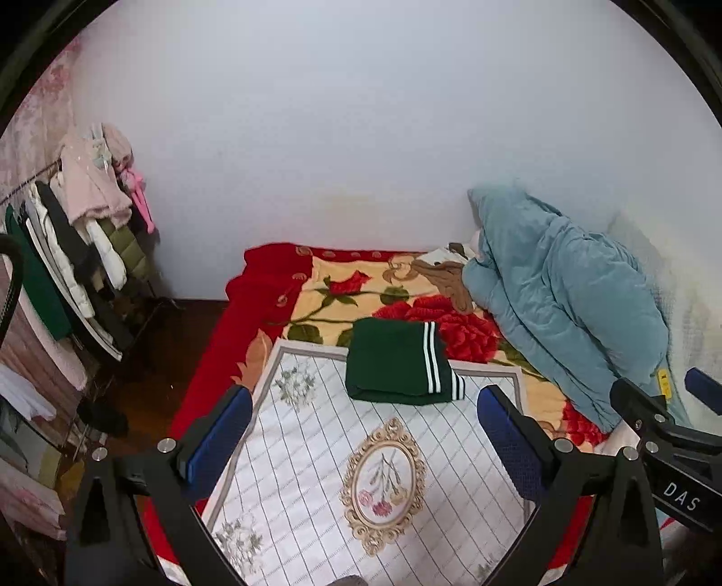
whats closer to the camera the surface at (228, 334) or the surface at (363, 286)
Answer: the surface at (228, 334)
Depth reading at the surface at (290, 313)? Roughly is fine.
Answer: approx. 94 cm
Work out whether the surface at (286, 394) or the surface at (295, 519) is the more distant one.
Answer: the surface at (286, 394)
